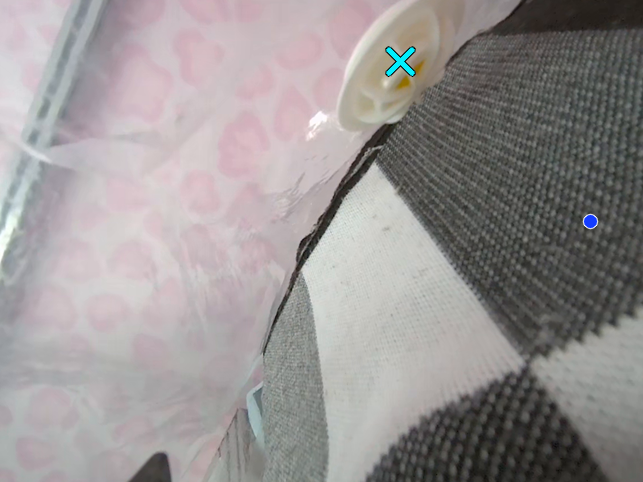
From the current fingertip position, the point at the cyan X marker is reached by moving 2.9 centimetres to the right, 8.5 centimetres up and 6.9 centimetres forward.
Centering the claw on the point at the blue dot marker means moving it 7.1 centimetres to the right and 5.3 centimetres up.
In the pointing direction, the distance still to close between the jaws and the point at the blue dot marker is 2.7 centimetres.
